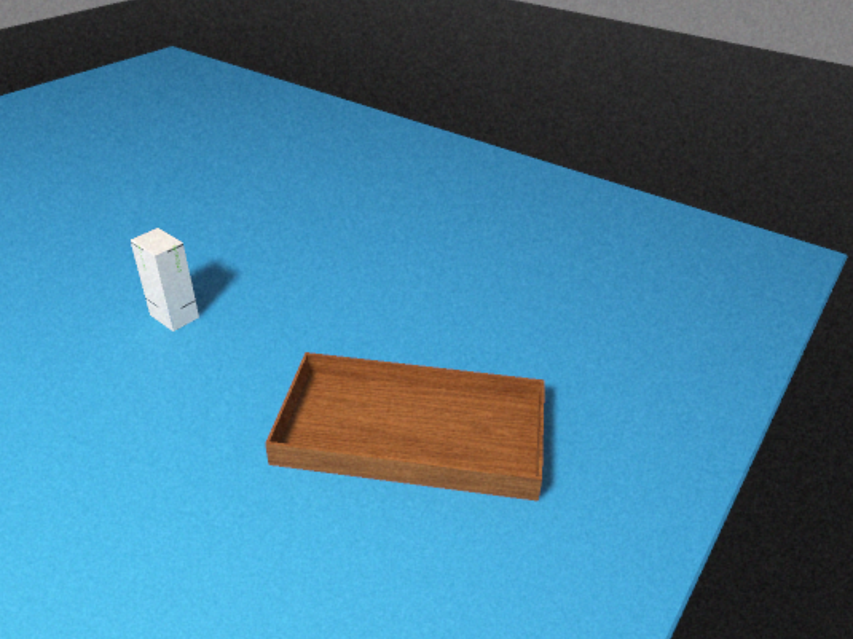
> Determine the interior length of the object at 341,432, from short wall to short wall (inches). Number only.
7
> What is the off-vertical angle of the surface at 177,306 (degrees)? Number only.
0
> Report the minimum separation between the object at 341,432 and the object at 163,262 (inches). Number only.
5
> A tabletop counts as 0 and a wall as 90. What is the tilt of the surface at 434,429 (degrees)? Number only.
0
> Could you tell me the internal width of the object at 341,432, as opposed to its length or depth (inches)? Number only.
3
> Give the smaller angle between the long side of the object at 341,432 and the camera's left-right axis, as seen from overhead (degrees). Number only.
9
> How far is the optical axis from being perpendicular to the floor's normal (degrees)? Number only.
38
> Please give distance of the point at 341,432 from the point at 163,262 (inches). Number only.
8
